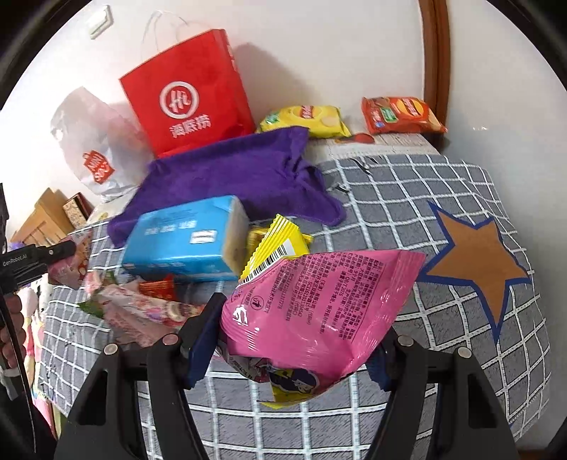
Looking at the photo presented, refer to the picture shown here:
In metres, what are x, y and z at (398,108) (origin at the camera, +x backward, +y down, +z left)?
(-0.383, -0.302, -0.249)

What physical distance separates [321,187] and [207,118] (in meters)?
0.282

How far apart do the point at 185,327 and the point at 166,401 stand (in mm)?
40

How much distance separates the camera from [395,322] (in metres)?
0.173

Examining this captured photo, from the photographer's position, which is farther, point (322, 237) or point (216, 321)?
point (322, 237)

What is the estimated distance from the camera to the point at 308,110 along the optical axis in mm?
413

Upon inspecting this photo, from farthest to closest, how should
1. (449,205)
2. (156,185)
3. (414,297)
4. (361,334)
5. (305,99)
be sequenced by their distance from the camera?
1. (305,99)
2. (156,185)
3. (449,205)
4. (414,297)
5. (361,334)

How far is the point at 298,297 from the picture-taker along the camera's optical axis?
8.7cm

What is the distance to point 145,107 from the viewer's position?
0.321 meters

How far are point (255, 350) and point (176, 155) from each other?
0.473 m

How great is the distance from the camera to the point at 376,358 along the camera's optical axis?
2.90 inches

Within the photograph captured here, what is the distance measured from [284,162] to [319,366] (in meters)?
0.321

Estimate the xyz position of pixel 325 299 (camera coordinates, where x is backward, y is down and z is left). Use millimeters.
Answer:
(-85, 24, -15)

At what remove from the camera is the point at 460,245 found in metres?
0.205

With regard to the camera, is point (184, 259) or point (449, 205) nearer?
point (184, 259)

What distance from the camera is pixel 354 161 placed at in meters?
0.323

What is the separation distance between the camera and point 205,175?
38.7 cm

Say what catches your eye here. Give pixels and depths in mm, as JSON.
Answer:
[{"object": "red paper bag", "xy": [187, 95], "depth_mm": 320}, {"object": "purple towel", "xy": [226, 173], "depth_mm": 373}]
